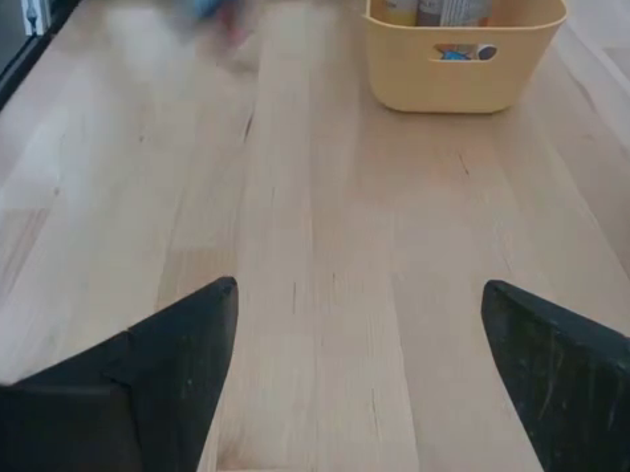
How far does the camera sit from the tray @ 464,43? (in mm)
The depth is 296 millimeters.
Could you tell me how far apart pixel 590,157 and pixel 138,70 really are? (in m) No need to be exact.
Best guess: 0.40 meters.
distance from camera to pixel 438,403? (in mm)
Looks like 210 millimeters.
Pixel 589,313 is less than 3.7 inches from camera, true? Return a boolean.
False
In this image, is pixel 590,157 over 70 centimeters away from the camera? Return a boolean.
False
